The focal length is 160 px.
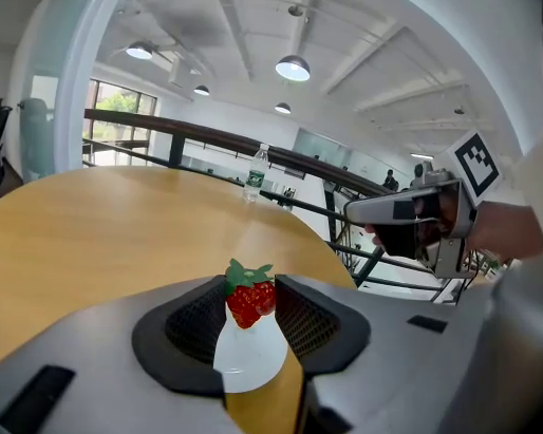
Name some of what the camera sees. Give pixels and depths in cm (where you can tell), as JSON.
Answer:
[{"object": "plate", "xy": [251, 354]}, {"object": "strawberry", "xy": [251, 297], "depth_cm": 9.7}]

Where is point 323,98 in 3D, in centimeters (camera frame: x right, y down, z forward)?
(222.2, -461.0, 526.7)

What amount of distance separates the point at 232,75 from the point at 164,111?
3.209m

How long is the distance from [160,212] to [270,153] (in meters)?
0.543

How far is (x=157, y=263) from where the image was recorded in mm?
239

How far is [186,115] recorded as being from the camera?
18.205ft

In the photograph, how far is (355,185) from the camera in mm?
773

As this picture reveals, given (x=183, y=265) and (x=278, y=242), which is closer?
(x=183, y=265)

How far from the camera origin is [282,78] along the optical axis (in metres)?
4.712

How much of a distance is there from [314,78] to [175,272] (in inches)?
258.50

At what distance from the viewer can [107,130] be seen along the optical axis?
2.816 meters

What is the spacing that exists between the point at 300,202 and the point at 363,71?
500.6 centimetres

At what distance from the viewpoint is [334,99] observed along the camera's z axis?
5.296m

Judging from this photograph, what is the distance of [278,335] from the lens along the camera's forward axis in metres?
0.210

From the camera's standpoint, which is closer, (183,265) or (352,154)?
(183,265)

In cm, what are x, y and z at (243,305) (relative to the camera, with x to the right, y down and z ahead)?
(-1.7, 5.7, 9.6)

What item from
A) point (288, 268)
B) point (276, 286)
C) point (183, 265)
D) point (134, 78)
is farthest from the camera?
point (134, 78)

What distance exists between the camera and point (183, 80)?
294.9cm
